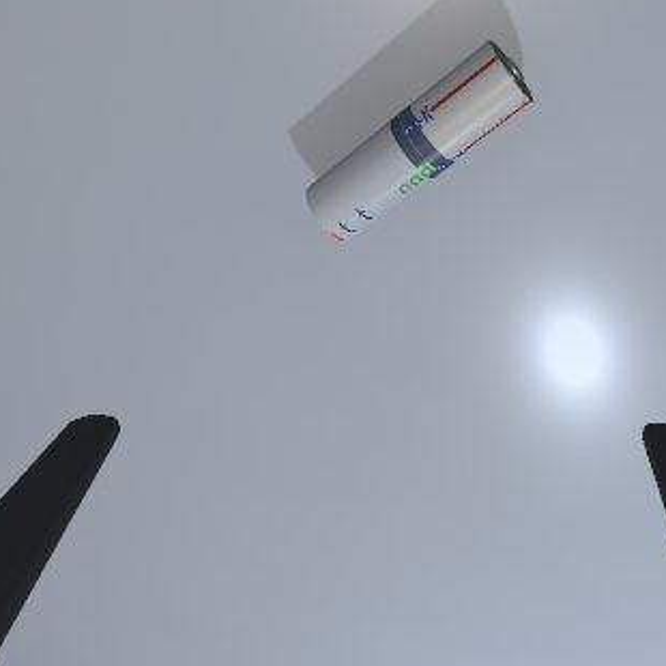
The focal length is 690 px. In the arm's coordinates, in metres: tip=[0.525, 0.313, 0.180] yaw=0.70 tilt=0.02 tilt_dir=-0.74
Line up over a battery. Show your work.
Battery: at (420, 142)
Spot straight below the gripper: (409, 170)
Gap right in the picture ≈ 0.003 m
Gap up in the picture ≈ 0.008 m
Picture right, in the arm's axes = (cos(yaw), sin(yaw)) = (cos(0.70), sin(0.70)) = (0.765, 0.644)
Picture up, in the arm's axes = (-sin(yaw), cos(yaw)) = (-0.644, 0.765)
Move = gap right × picture right + gap up × picture up = 0.003 × (0.765, 0.644) + 0.008 × (-0.644, 0.765) = (-0.003, 0.008) m
Goal = tip + move = (0.525, 0.313) + (-0.003, 0.008) = (0.522, 0.321) m
Length of the move = √((-0.003)² + 0.008²) = 0.009 m
Lined up already (within 0.02 m)? 0.009 < 0.02, so yes
